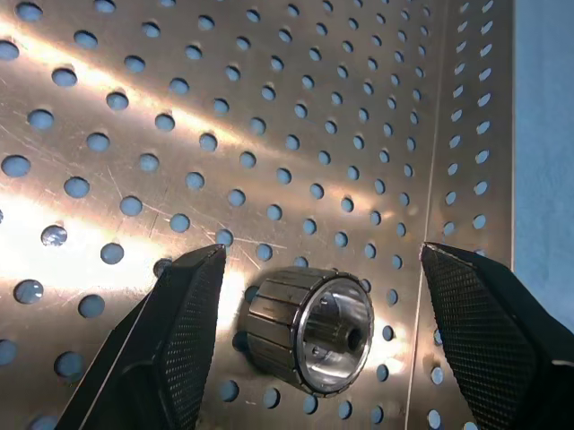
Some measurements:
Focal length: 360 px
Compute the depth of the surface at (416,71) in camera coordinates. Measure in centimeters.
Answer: Approx. 21.3 cm
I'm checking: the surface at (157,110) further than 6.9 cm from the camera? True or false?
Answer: True
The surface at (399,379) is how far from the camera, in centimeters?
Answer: Approx. 15.8 cm
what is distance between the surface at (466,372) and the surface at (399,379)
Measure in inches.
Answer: Approx. 3.6 in
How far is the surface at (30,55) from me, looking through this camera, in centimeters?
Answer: Approx. 11.3 cm
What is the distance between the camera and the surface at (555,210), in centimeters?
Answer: Approx. 24.1 cm
